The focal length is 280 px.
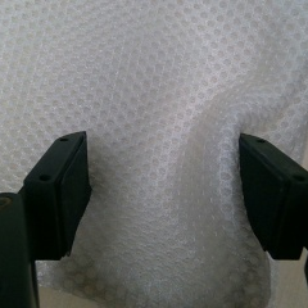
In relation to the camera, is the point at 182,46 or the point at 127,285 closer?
the point at 127,285

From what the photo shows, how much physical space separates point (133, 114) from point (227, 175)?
1.71 inches

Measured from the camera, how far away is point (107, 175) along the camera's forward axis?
0.11m

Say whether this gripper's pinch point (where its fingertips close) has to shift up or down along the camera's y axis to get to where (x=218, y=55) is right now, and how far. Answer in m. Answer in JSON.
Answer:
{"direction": "up", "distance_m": 0.044}

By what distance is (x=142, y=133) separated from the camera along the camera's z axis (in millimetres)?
110

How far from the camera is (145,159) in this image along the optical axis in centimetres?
10.8

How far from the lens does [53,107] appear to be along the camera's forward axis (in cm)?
11.7

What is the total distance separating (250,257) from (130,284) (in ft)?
0.14

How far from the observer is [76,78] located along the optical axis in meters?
0.13

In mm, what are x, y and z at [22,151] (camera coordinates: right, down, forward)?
(-53, -1, 110)

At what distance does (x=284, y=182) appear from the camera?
74 millimetres

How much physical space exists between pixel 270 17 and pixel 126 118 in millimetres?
70

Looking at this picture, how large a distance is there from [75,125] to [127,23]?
5.7 centimetres

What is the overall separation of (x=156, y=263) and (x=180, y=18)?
0.11 m

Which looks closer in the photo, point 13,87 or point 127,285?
point 127,285

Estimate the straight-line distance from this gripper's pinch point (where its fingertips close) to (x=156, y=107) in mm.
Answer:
21

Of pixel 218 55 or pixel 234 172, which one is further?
pixel 218 55

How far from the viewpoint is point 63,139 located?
9.4 cm

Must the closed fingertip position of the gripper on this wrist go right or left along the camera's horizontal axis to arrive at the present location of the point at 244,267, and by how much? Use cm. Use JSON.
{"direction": "right", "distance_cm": 2.5}

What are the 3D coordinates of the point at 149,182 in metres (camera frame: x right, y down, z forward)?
(-0.002, 0.011, 0.106)

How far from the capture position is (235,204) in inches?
3.80

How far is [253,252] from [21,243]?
73mm

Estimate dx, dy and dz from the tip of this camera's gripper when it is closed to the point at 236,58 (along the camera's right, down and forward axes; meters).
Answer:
(0.029, -0.041, 0.003)

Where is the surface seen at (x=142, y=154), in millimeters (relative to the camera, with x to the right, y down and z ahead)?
(-5, 0, 108)

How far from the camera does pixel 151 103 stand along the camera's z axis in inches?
4.46
